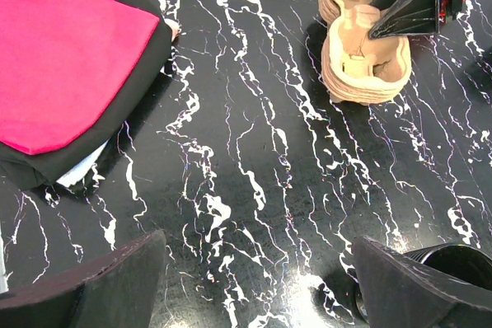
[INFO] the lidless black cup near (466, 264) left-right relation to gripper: Right
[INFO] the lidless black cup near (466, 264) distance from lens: 27.6 centimetres
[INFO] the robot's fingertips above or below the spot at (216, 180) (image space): Below
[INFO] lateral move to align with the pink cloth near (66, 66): Left: 23.0 centimetres
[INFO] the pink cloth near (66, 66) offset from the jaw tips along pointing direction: 27.4 centimetres
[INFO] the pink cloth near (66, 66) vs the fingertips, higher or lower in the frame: Higher
